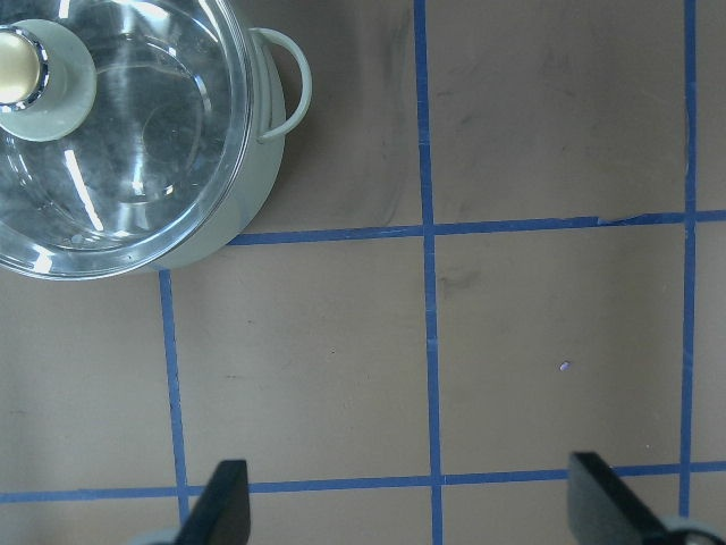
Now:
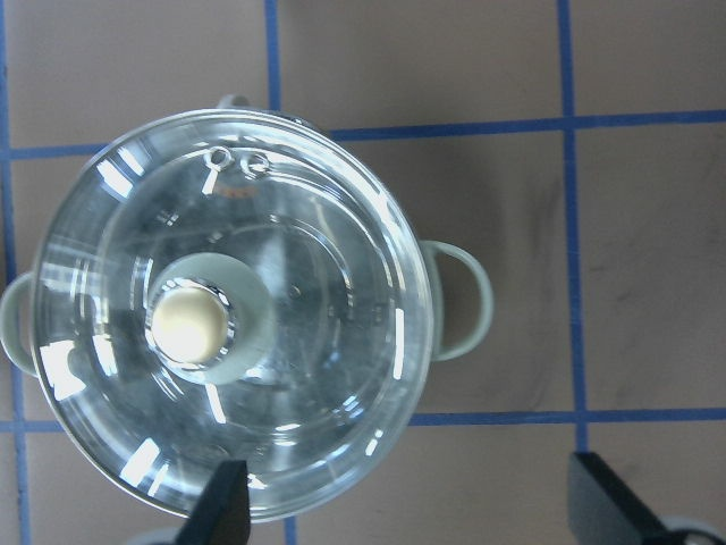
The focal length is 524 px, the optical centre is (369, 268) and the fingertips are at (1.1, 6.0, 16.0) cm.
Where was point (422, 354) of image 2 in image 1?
[242, 122]
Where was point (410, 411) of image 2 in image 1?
[236, 179]
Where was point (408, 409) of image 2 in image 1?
[228, 172]
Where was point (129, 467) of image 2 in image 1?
out of view
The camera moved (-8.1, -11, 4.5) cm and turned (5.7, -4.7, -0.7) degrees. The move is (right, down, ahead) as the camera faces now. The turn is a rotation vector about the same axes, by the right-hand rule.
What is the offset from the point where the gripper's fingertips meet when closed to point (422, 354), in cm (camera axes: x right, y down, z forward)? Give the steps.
Same point in image 1: (242, 122)
Lens distortion: small
Without the rotation = (242, 122) rotated by (-5.7, 4.7, 0.7) degrees = (290, 177)
Shift in y = 177 − 354 = -177 px
Pixels from centre = 177 − 268 = -91 px
Depth = (focal length × move down − pixels from centre × move ahead) ÷ shift = (524 × (-11) − (-91) × 4.5) ÷ (-177) = (-5764 − (-409.5)) ÷ (-177) = -5354.5 ÷ (-177) = 30.3 cm
Right of the camera = (x − centre x) × depth ÷ focal length = (422 − 369) × 30.3 ÷ 524 = 3.1 cm
Down from the camera = (y − centre y) × depth ÷ focal length = (354 − 268) × 30.3 ÷ 524 = 5.0 cm
Offset = (right, down, depth) − fingertips = (3.1, 5.0, 30.3) − (1.1, 6.0, 16.0) = (2.0, -1.0, 14.3) cm
Between the fingers? no
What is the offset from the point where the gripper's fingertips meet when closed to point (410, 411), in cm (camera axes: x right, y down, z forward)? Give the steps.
Same point in image 1: (236, 179)
Lens distortion: small
Without the rotation = (236, 179) rotated by (-5.7, 4.7, 0.7) degrees = (283, 232)
Shift in y = 232 − 411 = -179 px
Pixels from centre = 232 − 268 = -36 px
Depth = (focal length × move down − pixels from centre × move ahead) ÷ shift = (524 × (-11) − (-36) × 4.5) ÷ (-179) = (-5764 − (-162)) ÷ (-179) = -5602 ÷ (-179) = 31.3 cm
Right of the camera = (x − centre x) × depth ÷ focal length = (410 − 369) × 31.3 ÷ 524 = 2.4 cm
Down from the camera = (y − centre y) × depth ÷ focal length = (411 − 268) × 31.3 ÷ 524 = 8.5 cm
Offset = (right, down, depth) − fingertips = (2.4, 8.5, 31.3) − (1.1, 6.0, 16.0) = (1.3, 2.5, 15.3) cm
Between the fingers? no
